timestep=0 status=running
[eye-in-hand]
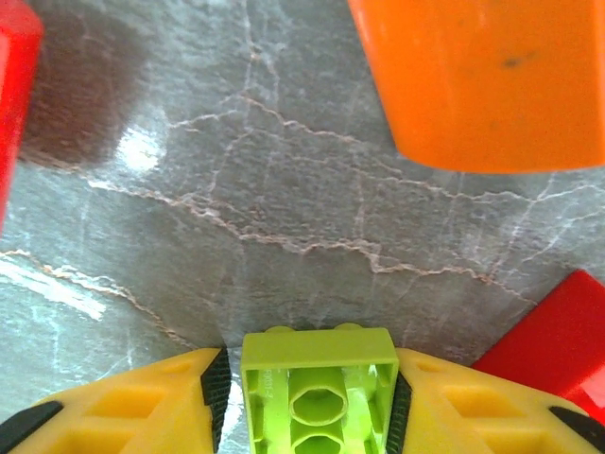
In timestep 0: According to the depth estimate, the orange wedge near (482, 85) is 0.043 m from the camera.
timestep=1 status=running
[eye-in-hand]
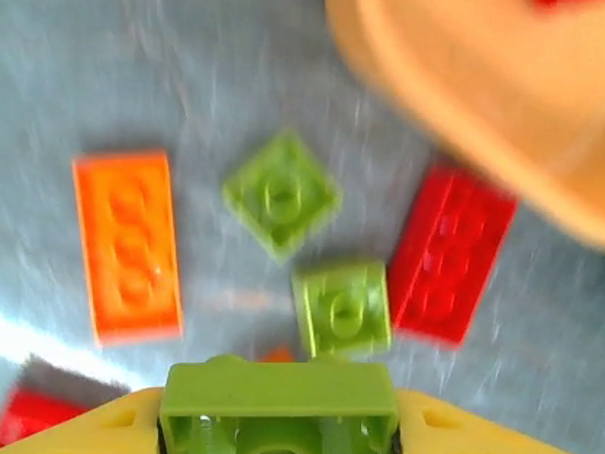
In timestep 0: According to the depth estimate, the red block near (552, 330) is 0.081 m from the camera.
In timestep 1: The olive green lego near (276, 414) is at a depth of 0.074 m.
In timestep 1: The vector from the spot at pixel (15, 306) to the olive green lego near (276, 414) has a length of 0.166 m.
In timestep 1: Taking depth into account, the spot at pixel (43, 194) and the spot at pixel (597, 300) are 0.247 m apart.
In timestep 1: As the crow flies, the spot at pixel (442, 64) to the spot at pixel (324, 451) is 0.181 m.
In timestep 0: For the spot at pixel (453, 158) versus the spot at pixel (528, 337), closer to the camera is the spot at pixel (453, 158).
